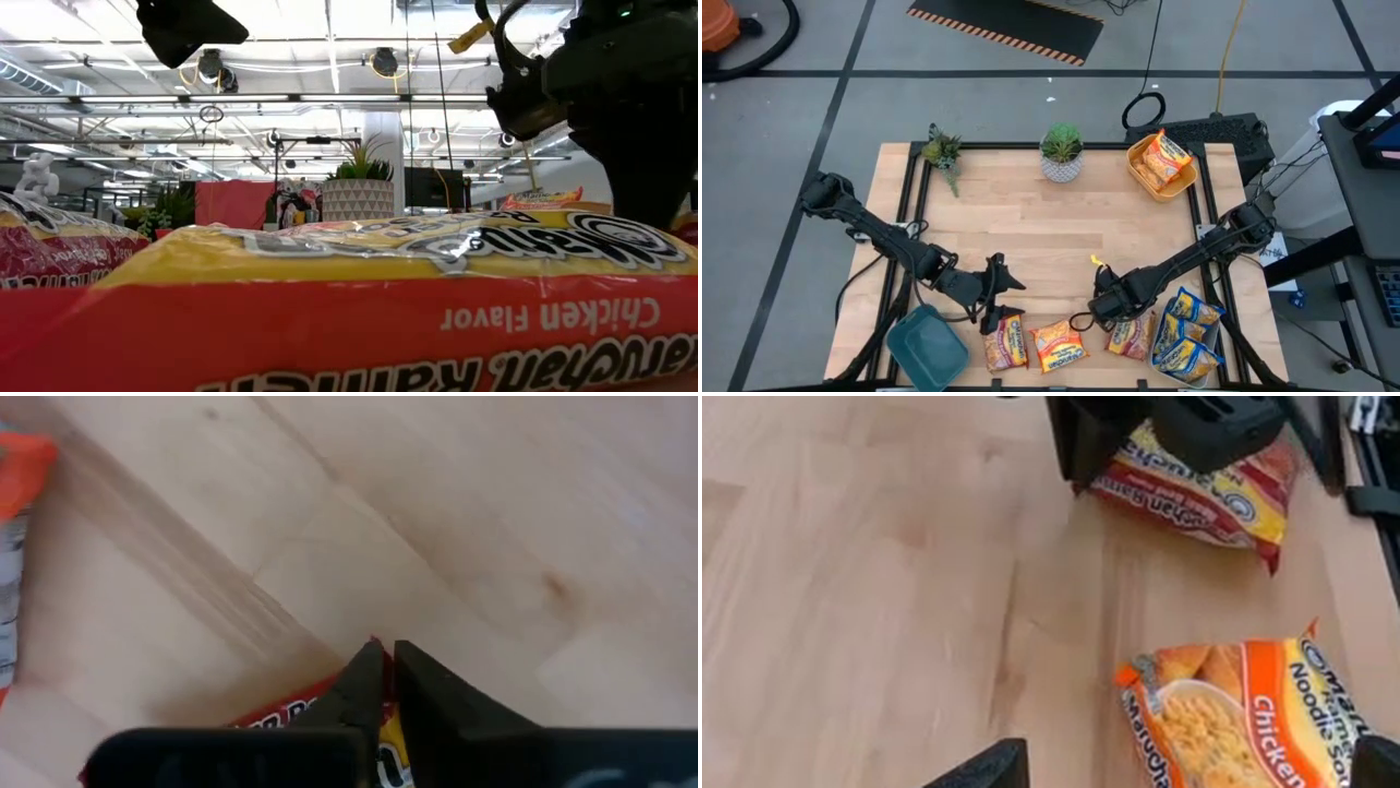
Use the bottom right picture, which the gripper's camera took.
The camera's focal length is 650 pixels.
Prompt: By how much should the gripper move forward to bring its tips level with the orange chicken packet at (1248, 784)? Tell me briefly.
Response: The orange chicken packet at (1248, 784) is 5in ahead.

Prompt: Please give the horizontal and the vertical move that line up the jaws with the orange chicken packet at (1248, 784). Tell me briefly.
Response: That's 1in to the right and 3in down.

